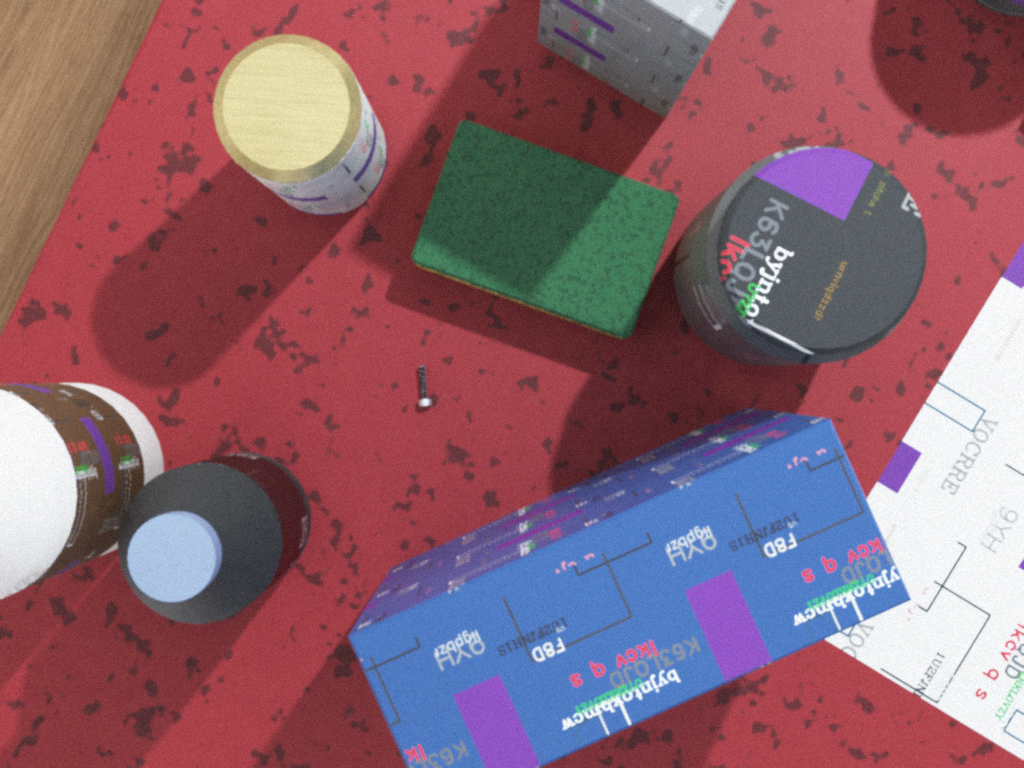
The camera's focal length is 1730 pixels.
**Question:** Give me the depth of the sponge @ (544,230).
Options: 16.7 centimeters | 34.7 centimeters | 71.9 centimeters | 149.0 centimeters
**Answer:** 71.9 centimeters

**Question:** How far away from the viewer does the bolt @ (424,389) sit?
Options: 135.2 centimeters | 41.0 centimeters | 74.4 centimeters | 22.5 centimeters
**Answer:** 74.4 centimeters

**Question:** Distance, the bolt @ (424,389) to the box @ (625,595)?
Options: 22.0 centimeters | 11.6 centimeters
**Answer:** 22.0 centimeters

